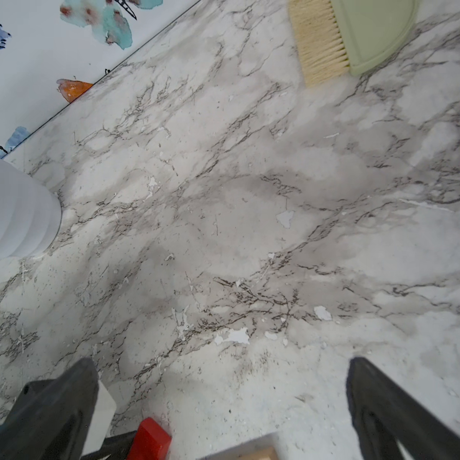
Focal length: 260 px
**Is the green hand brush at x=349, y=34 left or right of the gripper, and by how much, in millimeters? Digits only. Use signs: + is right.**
+123

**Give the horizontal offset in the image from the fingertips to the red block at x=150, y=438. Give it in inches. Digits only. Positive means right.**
-2.2

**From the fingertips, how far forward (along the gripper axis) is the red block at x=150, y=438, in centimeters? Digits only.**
5.8

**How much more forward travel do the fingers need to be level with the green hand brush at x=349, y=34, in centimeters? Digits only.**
22.8

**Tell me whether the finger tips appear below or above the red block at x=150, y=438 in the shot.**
above

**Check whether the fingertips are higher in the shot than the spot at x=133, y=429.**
yes

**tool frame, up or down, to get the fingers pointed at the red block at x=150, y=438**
down

